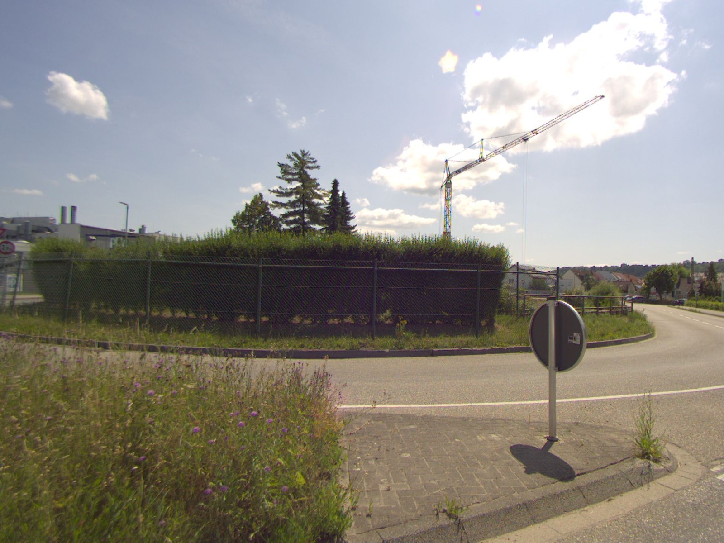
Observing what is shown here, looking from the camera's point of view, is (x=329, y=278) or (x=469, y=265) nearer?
(x=329, y=278)

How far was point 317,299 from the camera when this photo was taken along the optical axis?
12.7 metres

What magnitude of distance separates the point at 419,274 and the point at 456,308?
1788mm

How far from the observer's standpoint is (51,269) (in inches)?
632

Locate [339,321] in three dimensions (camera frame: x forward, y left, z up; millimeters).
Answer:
(12623, 628, -1367)

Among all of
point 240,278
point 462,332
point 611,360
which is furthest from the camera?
point 240,278

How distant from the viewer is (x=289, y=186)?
59462mm

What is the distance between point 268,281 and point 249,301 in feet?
2.70

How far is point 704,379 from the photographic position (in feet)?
22.6

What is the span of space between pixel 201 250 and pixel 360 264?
14.9ft

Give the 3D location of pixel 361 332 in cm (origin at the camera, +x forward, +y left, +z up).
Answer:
(1124, 0, -149)

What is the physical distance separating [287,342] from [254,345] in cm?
71

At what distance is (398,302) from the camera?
13051mm

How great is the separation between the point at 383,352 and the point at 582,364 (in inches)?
163

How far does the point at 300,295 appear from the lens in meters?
12.7

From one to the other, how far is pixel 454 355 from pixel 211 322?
21.6ft

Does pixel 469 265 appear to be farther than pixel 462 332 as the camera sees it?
Yes

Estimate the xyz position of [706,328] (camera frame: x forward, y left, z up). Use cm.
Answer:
(1787, -1442, -229)

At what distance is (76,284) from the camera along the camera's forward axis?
49.8ft

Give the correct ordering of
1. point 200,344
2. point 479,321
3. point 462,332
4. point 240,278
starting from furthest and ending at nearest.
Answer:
point 479,321, point 240,278, point 462,332, point 200,344

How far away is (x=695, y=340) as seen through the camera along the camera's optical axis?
13.1 meters

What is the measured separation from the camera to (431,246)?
42.6 ft

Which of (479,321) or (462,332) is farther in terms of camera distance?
(479,321)
